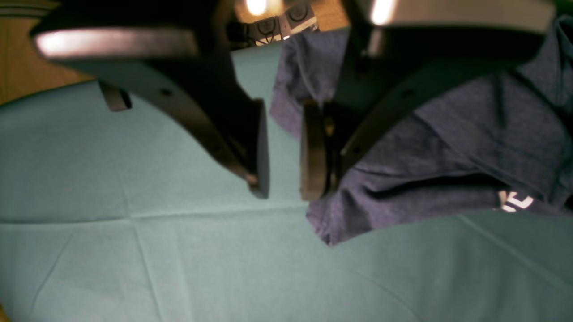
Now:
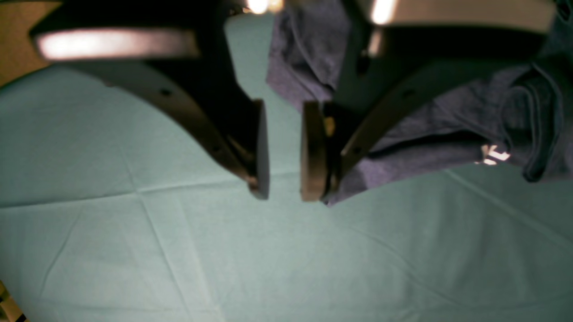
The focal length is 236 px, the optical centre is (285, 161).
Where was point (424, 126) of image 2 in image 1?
[434, 167]
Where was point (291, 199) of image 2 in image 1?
[290, 236]
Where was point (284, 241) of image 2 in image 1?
[281, 282]
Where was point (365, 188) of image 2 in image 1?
[370, 228]
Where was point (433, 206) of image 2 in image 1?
[445, 254]
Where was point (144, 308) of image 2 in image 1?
out of view
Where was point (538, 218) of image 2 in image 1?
[555, 270]
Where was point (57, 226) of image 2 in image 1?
[49, 248]
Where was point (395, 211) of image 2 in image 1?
[403, 256]
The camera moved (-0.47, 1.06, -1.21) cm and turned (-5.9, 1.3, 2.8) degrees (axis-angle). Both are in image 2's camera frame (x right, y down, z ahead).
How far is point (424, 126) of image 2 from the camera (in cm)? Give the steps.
Same point in image 1: (434, 167)
Lens distortion: small
Without the rotation = (434, 167) rotated by (5.9, -1.3, -2.8) degrees = (427, 136)
Shift in y = 136 - 126 = 10 px
Pixels from centre = 136 - 161 = -25 px
Depth = (focal length · move down - pixels from centre · move ahead) / shift = (236 · 1.06 - (-25) · (-1.21)) / 10 = (250.16 - 30.25) / 10 = 219.91 / 10 = 22.0 cm
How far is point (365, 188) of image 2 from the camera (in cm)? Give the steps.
Same point in image 1: (370, 228)
Lens distortion: small
Without the rotation = (370, 228) rotated by (5.9, -1.3, -2.8) degrees = (365, 198)
Shift in y = 198 - 188 = 10 px
Pixels from centre = 198 - 161 = 37 px
Depth = (focal length · move down - pixels from centre · move ahead) / shift = (236 · 1.06 - 37 · (-1.21)) / 10 = (250.16 - (-44.77)) / 10 = 294.93 / 10 = 29.5 cm
